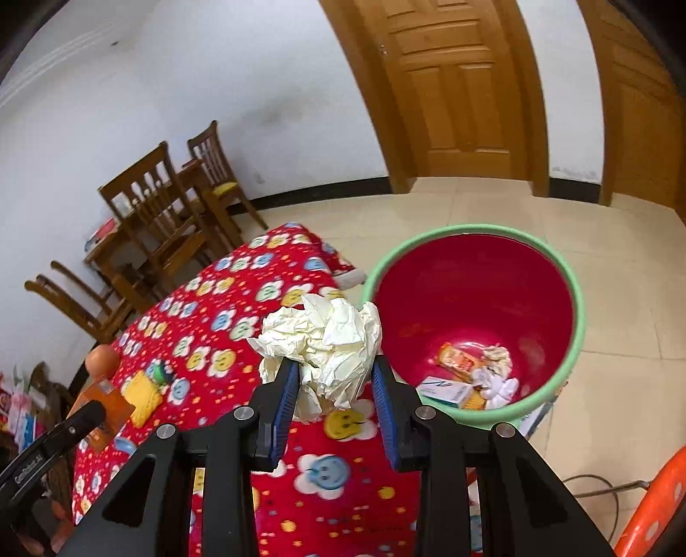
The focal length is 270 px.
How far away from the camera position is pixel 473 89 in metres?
1.096

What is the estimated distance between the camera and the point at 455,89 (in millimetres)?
1151

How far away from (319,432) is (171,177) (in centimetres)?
135.7

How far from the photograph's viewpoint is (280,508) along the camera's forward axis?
0.130m

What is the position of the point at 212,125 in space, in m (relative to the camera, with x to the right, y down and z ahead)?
(-0.863, -1.043, 1.423)

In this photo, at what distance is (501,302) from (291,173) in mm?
1879

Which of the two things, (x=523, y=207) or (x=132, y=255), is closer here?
(x=523, y=207)

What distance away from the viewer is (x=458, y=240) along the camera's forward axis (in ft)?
1.060

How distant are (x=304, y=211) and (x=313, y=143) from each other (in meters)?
0.516

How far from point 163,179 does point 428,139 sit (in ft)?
5.110

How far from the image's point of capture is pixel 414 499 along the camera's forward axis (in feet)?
0.371

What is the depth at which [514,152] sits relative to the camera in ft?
4.057

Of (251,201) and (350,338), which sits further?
(251,201)

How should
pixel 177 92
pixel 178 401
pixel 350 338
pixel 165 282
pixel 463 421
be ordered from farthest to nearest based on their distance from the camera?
pixel 177 92 > pixel 165 282 > pixel 178 401 > pixel 463 421 > pixel 350 338

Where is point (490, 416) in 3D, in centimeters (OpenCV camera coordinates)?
(12.1, 11.0, 17.1)

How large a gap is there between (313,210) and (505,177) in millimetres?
1353

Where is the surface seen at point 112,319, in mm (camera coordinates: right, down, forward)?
(-1193, 190, 988)

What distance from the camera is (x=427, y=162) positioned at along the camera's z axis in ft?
5.237

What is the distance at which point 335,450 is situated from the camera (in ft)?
0.513

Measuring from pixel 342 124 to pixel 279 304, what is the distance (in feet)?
4.950

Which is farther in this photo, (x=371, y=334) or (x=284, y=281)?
(x=284, y=281)

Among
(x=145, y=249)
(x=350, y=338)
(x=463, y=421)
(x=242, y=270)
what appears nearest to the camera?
(x=350, y=338)

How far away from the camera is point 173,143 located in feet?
6.955
